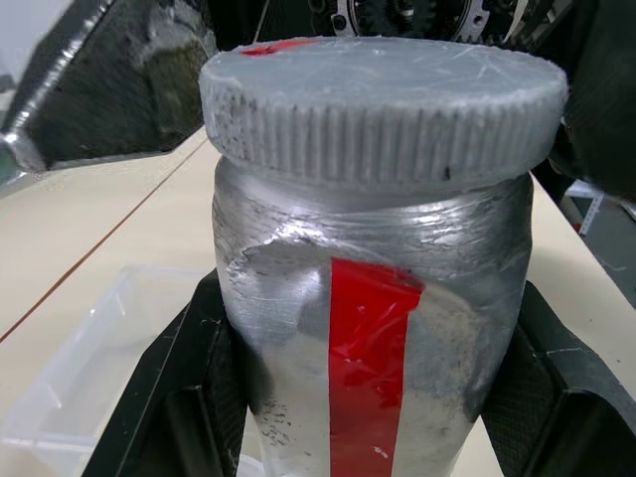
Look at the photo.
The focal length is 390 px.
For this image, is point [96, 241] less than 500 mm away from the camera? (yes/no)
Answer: Yes
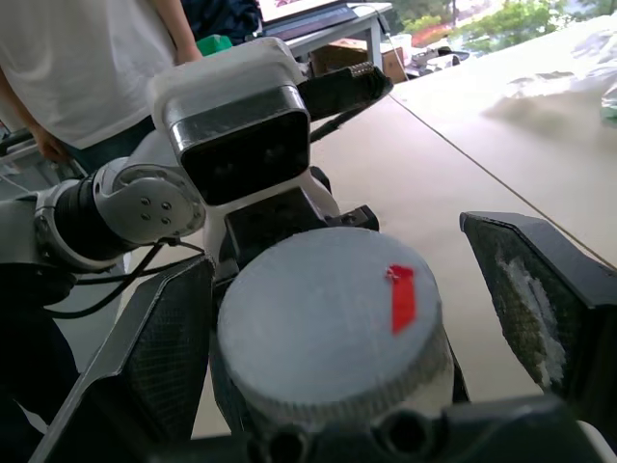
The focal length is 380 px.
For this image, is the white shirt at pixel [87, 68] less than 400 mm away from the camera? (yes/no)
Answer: No
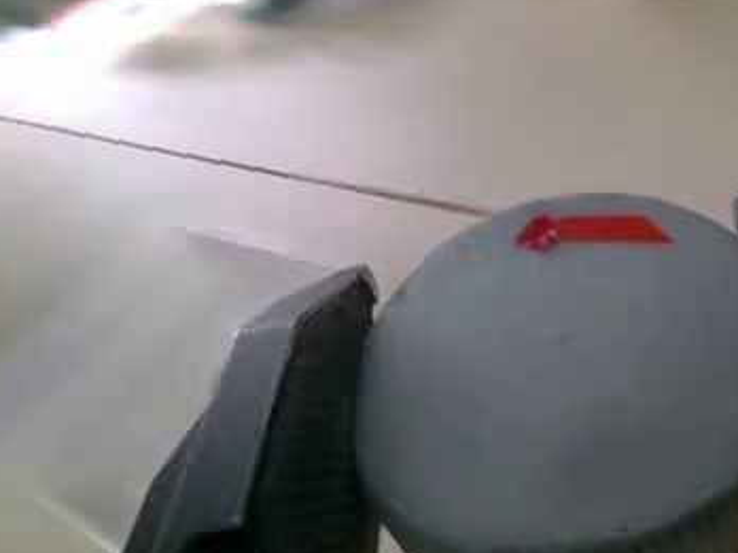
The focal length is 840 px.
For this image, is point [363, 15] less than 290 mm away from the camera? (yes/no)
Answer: No
